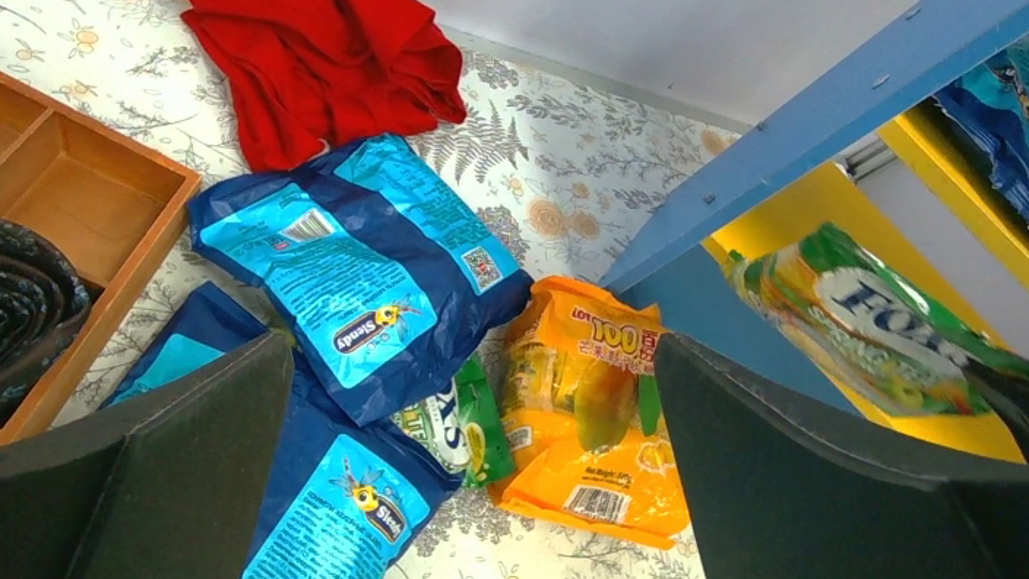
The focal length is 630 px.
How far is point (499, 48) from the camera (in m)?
0.646
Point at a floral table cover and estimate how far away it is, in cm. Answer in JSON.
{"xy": [54, 0], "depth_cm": 44.4}
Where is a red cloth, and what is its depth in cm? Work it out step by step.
Position in the image: (333, 54)
Edge pixels: (216, 63), (425, 6)
Apparent size = sqrt((425 - 216)**2 + (63 - 6)**2) = 217 px
Physical size ~ 16.0 cm
Distance from the camera = focal length * physical size / apparent size = 630 * 16.0 / 217 = 46.5 cm
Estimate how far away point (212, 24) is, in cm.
46.0
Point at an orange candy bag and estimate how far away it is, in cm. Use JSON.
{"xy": [597, 480], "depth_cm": 40.5}
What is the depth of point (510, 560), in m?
0.416
